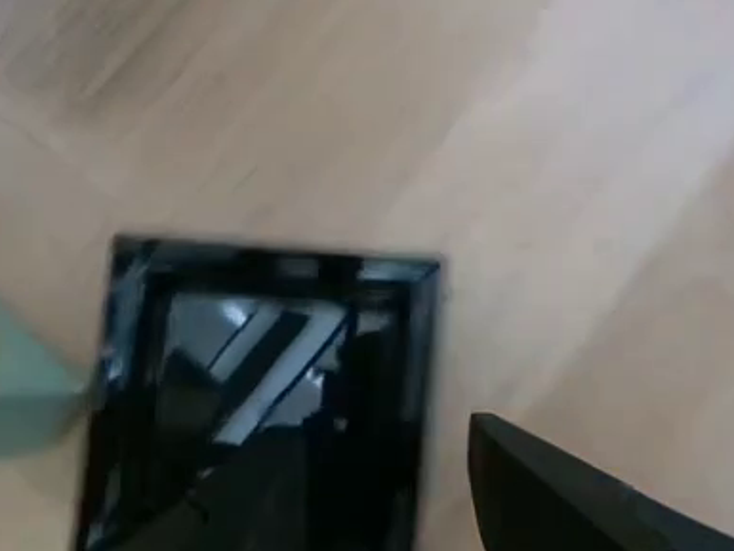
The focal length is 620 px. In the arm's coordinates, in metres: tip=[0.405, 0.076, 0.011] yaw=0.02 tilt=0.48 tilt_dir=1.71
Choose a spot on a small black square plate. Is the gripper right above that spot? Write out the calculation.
Small black square plate: at (265, 338)
Where the gripper would land: (379, 433)
Error right in the image ≈ -0.022 m
Error up in the image ≈ 0.018 m
Image right, in the arm's axes = (cos(yaw), sin(yaw)) = (cos(0.02), sin(0.02)) = (1.000, 0.020)
Image up, in the arm's axes = (-sin(yaw), cos(yaw)) = (-0.020, 1.000)
Move = error right × image right + error up × image up = -0.022 × (1.000, 0.020) + 0.018 × (-0.020, 1.000) = (-0.022, 0.018) m
New position = tip + move = (0.405, 0.076) + (-0.022, 0.018) = (0.383, 0.094) m
Length of the move = √((-0.022)² + 0.018²) = 0.028 m
Lined up (within 0.02 m)? 0.028 ≥ 0.02, so no
